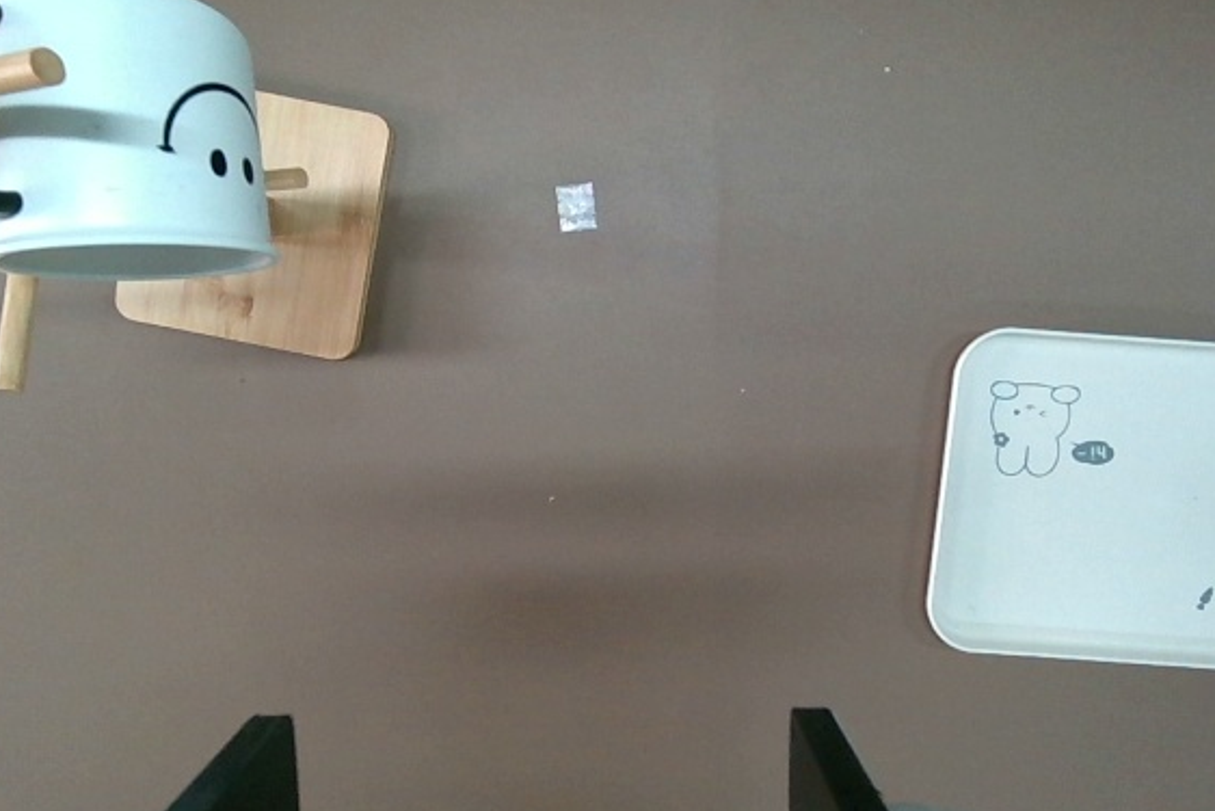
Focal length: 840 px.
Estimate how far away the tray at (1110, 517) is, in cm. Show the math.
Physical span ≈ 22.2 cm
Opposite edges: (1104, 661), (1127, 337)
Apparent span = √((1127 − 1104)² + (661 − 337)²) = 325 px
Depth = focal length × physical span ÷ apparent span = 840 × 22.2 ÷ 325 = 57.4 cm
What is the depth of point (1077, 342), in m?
0.550
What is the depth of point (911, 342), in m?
0.555
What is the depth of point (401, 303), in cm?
55.7
